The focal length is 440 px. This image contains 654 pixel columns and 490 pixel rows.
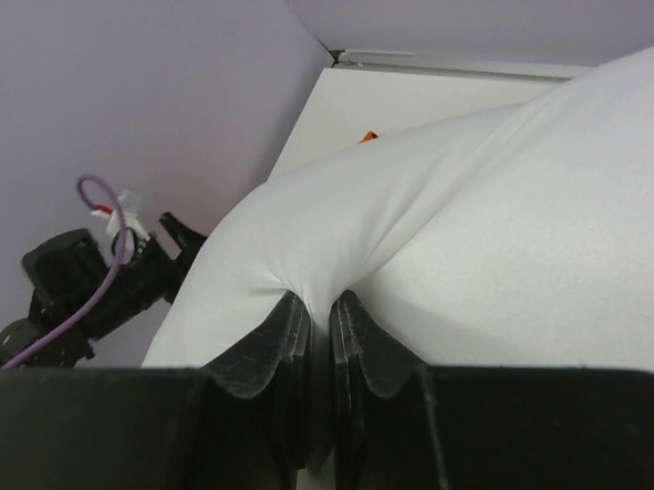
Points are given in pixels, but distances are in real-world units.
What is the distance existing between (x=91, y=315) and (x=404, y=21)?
0.637 m

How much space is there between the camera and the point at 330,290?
5.02 inches

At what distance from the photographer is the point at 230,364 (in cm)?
8.0

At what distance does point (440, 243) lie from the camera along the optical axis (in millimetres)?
152

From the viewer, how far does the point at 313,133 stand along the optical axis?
0.867m

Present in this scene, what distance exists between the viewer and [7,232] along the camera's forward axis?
2.008 ft

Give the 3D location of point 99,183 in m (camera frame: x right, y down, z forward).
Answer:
(-0.331, -0.090, 0.622)

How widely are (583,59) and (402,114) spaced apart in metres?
0.278

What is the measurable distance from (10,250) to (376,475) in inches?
28.88

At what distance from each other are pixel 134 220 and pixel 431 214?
46.9cm

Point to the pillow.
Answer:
(501,228)

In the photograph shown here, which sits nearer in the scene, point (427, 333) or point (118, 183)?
point (427, 333)

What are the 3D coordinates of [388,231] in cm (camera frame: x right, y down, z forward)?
(2.1, -0.5, 14.9)

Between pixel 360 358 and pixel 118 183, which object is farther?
pixel 118 183

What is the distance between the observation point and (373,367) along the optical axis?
0.257ft

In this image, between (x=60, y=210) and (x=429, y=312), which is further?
(x=60, y=210)

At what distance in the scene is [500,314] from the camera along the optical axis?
0.477 ft

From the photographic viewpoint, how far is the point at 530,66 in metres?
0.655
